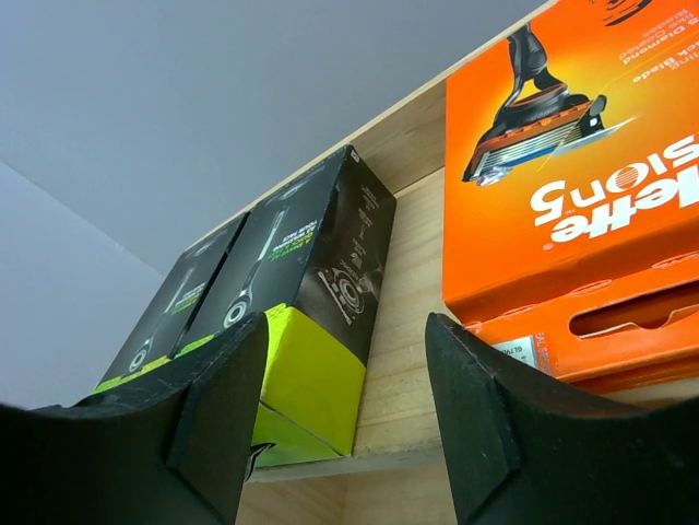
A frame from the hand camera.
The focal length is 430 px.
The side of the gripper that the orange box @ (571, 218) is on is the right.
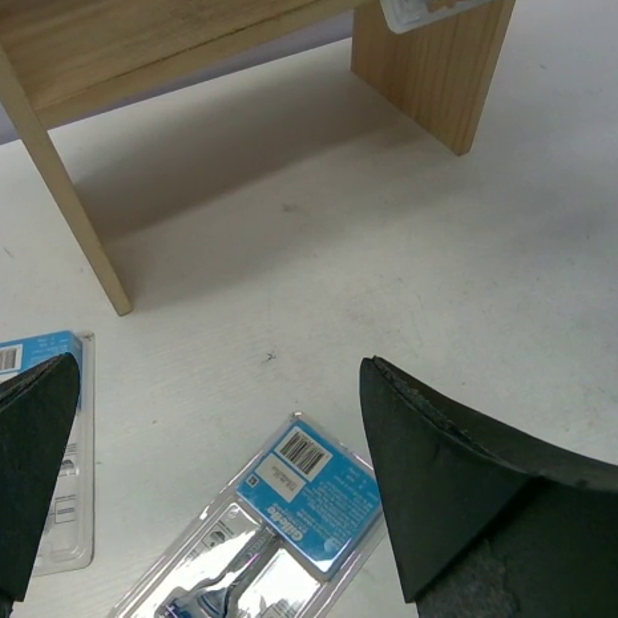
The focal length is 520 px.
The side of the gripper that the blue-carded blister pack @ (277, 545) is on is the right.
